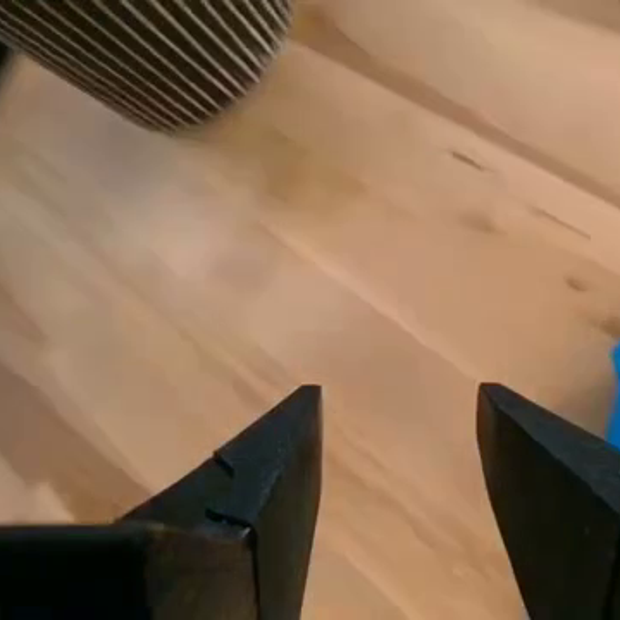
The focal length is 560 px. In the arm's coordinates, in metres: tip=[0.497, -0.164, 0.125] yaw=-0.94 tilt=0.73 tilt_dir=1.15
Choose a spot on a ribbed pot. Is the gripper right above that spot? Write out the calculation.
Ribbed pot: pixel (136, 50)
Spot straight below the gripper: (507, 432)
Error right in the image ≈ -0.136 m
Error up in the image ≈ 0.163 m
Image right, in the arm's axes = (cos(yaw), sin(yaw)) = (cos(-0.94), sin(-0.94)) = (0.590, -0.808)
Image up, in the arm's axes = (-sin(yaw), cos(yaw)) = (0.808, 0.590)
Move = error right * image right + error up * image up = -0.136 * (0.590, -0.808) + 0.163 * (0.808, 0.590) = (0.051, 0.206) m
Goal = tip + move = (0.497, -0.164) + (0.051, 0.206) = (0.548, 0.042) m
Length of the move = sqrt(0.051^2 + 0.206^2) = 0.212 m
Lined up (within 0.02 m)? 0.212 >= 0.02, so no
